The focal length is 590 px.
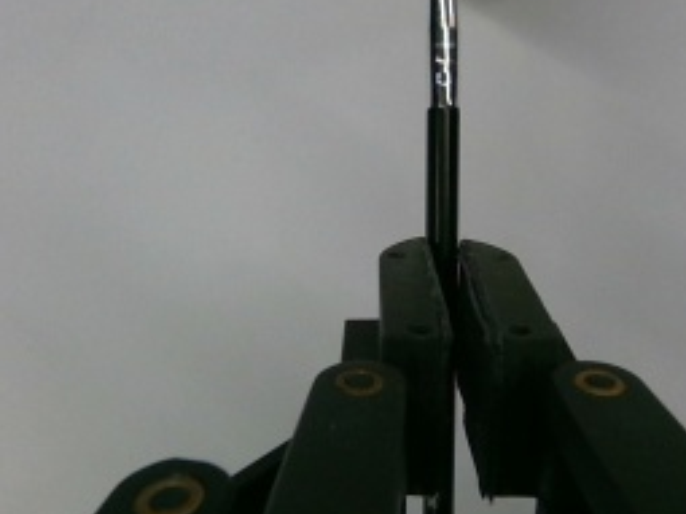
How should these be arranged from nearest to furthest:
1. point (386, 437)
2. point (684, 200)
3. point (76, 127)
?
point (386, 437) → point (684, 200) → point (76, 127)

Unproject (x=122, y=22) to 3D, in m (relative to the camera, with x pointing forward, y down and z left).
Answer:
(0.207, -0.081, 0.076)

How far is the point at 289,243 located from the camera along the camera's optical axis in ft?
0.604

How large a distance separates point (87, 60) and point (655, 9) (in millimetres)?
192

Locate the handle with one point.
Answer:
(442,173)

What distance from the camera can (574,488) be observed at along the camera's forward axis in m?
0.064

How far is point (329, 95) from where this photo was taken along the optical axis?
193 mm

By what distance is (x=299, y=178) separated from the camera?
188 mm

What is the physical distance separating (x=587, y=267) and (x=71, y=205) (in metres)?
0.164

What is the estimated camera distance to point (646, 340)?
165mm

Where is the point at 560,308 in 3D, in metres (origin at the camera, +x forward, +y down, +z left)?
(0.170, 0.015, -0.065)

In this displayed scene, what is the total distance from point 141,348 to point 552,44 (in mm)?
163

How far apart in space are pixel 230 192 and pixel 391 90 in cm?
6.2

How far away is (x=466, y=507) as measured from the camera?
162 millimetres

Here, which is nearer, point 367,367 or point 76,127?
point 367,367

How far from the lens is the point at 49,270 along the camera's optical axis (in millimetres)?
191

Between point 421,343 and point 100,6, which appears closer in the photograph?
point 421,343

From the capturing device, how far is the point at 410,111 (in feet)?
0.618
